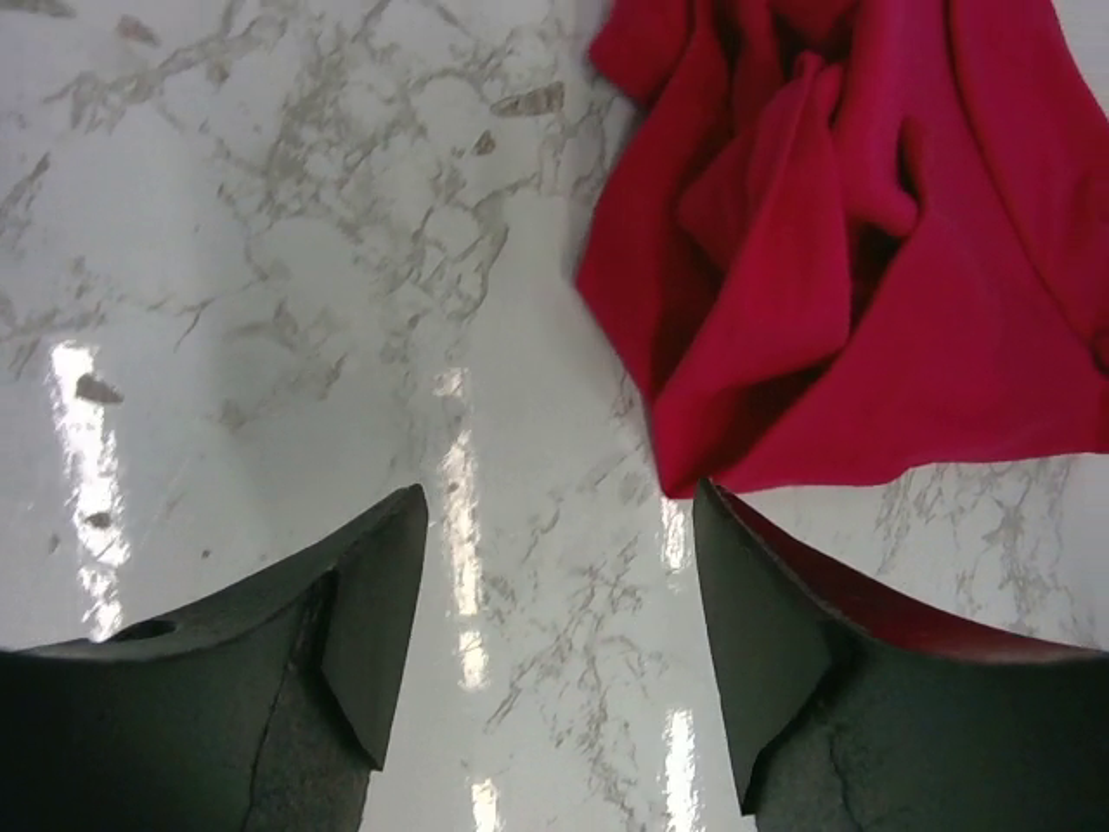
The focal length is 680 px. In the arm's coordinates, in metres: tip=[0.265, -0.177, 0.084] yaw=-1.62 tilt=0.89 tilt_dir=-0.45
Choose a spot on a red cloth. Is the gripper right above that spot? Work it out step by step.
Red cloth: pixel (844, 273)
Spot straight below the gripper: (457, 459)
Error right in the picture ≈ 0.095 m
Error up in the picture ≈ 0.057 m
Picture right, in the arm's axes = (cos(yaw), sin(yaw)) = (cos(-1.62), sin(-1.62)) = (-0.049, -0.999)
Picture up, in the arm's axes = (-sin(yaw), cos(yaw)) = (0.999, -0.049)
Move = error right × picture right + error up × picture up = 0.095 × (-0.049, -0.999) + 0.057 × (0.999, -0.049) = (0.052, -0.098) m
New position = tip + move = (0.265, -0.177) + (0.052, -0.098) = (0.317, -0.275) m
Length of the move = √(0.052² + (-0.098)²) = 0.111 m
Lined up (within 0.02 m)? 0.111 ≥ 0.02, so no
